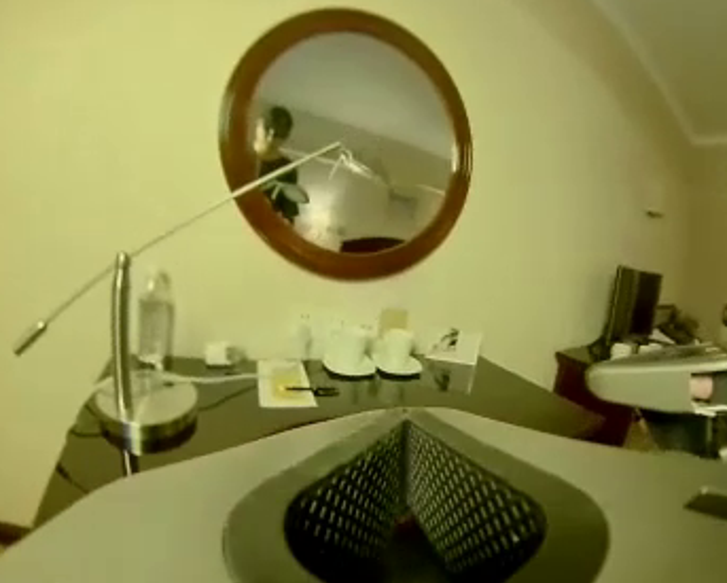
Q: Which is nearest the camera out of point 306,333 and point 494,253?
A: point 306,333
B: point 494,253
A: A
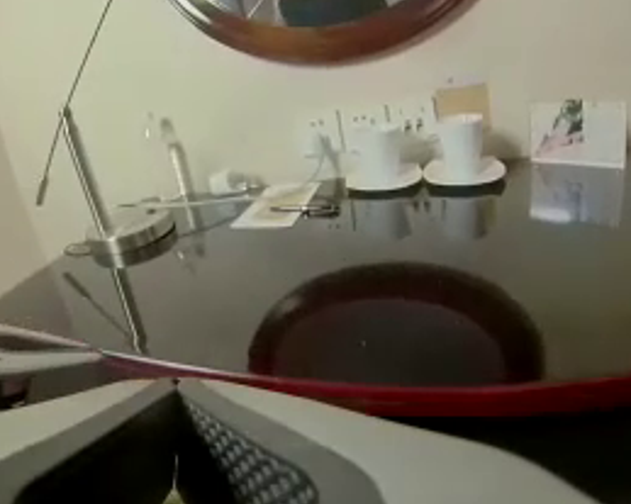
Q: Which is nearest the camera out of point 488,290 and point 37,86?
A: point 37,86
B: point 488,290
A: B
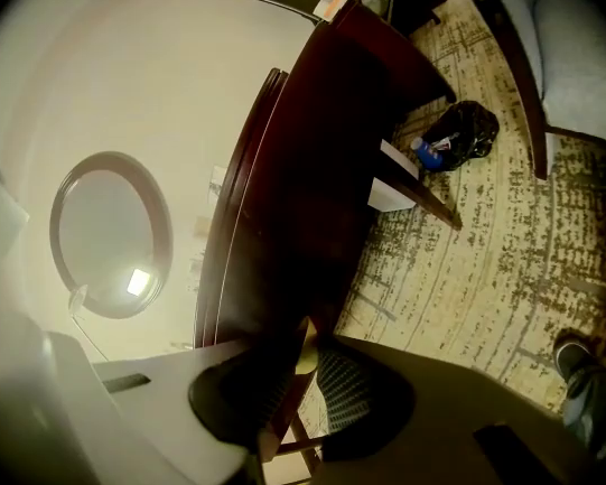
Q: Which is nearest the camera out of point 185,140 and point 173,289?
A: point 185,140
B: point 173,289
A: A
